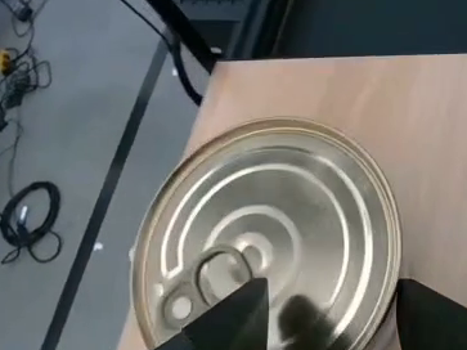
The gripper's vertical error to the silver-lidded tin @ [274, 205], expressed in its own frame, is 2 cm up.
Aligning the TCP with the silver-lidded tin requires a shift to the left.
